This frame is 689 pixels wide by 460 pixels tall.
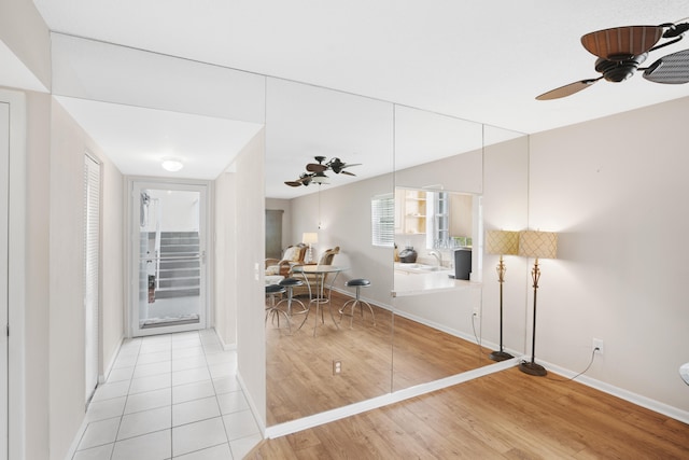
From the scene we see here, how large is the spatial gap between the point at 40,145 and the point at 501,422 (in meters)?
3.42

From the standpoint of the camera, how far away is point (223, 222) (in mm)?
4191

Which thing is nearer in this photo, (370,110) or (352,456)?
(352,456)

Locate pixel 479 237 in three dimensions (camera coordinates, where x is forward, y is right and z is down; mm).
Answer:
(3473, 1400, 78)

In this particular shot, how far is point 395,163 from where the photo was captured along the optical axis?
289cm

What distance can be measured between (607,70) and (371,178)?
1662 mm

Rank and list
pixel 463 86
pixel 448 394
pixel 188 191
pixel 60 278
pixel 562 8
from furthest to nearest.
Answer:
pixel 188 191
pixel 448 394
pixel 463 86
pixel 60 278
pixel 562 8

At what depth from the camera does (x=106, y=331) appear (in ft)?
10.7

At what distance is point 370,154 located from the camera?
2834mm

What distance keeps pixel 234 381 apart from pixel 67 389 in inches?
54.5

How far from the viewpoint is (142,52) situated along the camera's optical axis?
78.6 inches

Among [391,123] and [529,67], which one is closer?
[529,67]

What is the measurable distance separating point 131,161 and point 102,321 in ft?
5.25

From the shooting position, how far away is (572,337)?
3.27 metres

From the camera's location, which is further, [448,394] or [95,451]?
[448,394]

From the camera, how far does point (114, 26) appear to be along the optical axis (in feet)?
5.76

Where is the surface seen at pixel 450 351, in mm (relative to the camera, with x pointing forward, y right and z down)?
(3277, 1037, 1189)

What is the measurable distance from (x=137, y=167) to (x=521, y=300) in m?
4.51

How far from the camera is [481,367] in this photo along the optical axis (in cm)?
336

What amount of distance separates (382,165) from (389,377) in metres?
1.82

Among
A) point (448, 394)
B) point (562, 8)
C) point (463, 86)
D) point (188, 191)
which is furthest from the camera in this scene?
point (188, 191)

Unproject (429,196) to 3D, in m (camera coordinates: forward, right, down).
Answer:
(3.17, 0.80, -0.32)

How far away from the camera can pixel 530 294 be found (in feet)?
11.9
